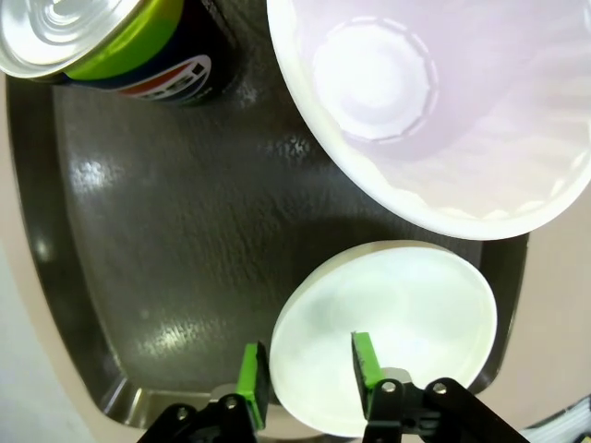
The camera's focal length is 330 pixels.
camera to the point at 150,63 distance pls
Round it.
7 cm
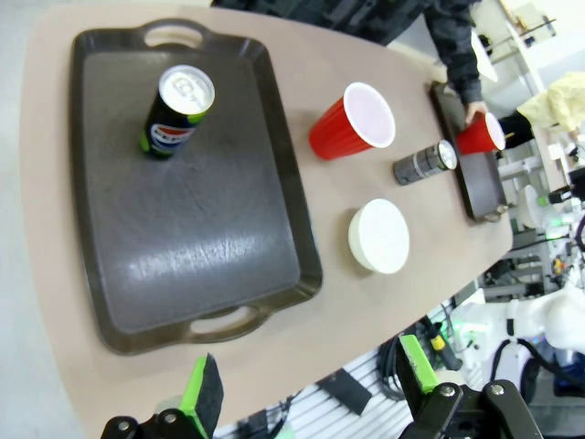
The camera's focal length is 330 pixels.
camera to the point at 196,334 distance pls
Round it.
36 cm
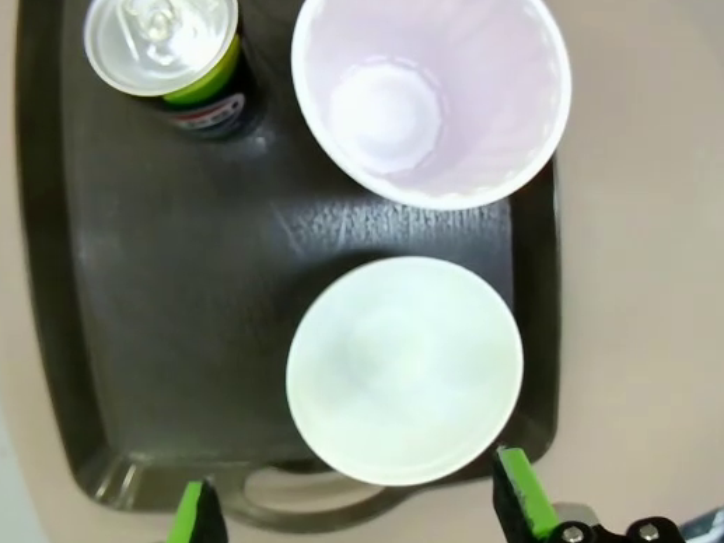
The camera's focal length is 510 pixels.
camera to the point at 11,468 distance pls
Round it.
25 cm
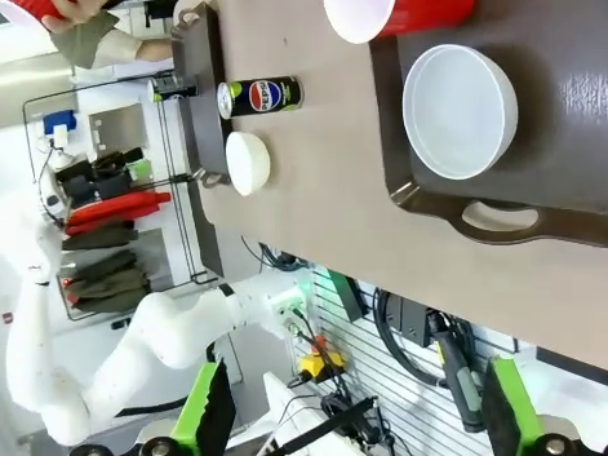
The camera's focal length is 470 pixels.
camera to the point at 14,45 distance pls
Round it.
340 cm
